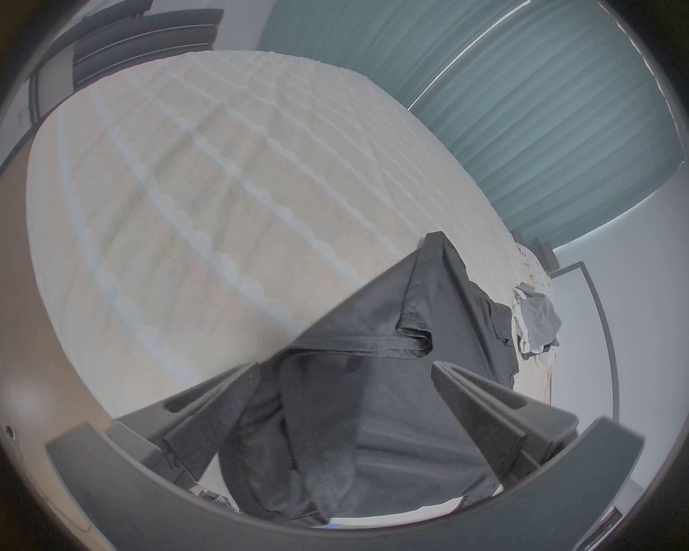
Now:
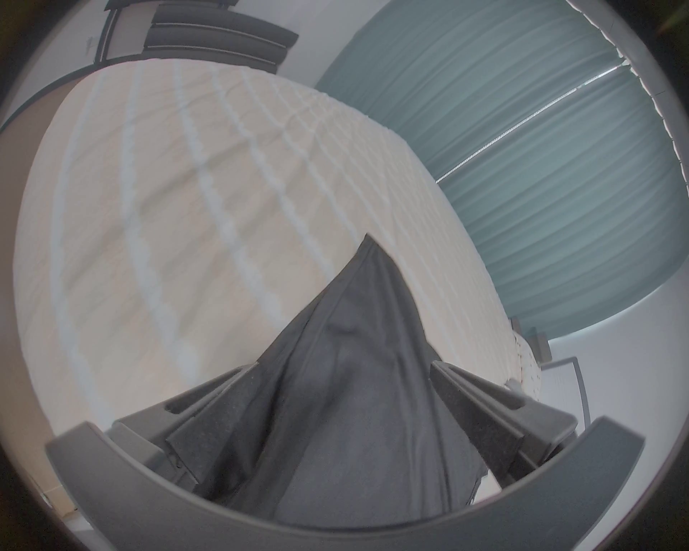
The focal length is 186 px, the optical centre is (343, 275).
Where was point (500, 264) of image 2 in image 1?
[491, 179]
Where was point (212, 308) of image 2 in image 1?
[239, 223]
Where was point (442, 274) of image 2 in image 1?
[430, 185]
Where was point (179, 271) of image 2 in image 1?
[203, 205]
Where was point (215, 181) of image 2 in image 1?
[208, 139]
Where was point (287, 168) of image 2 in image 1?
[263, 117]
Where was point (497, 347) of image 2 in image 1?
[501, 253]
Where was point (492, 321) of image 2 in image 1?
[491, 229]
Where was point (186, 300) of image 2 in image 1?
[215, 223]
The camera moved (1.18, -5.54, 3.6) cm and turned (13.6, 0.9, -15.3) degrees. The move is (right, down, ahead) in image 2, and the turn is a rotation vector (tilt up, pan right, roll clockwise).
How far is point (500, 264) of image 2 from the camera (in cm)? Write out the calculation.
Match in image 1: (491, 179)
Lens distortion: too large to triangulate
Depth by eye ≈ 119.6 cm
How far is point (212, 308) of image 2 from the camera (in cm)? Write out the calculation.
Match in image 1: (239, 223)
Lens distortion: too large to triangulate
Depth by eye ≈ 11.6 cm
